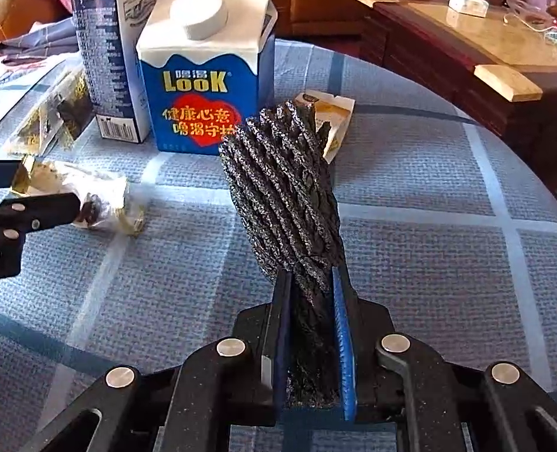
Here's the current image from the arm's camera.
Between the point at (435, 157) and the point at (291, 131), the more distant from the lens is the point at (435, 157).
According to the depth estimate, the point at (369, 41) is 116.4 centimetres from the camera.
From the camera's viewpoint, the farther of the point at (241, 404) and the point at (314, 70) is the point at (314, 70).
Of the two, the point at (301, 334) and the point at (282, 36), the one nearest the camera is the point at (301, 334).
